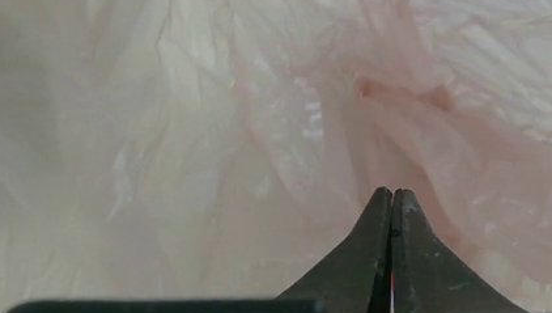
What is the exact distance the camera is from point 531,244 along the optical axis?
0.17 metres

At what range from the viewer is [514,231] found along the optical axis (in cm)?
16.6

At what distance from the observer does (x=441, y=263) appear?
0.09m

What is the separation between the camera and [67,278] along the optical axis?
0.21m

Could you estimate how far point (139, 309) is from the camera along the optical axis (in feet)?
0.12
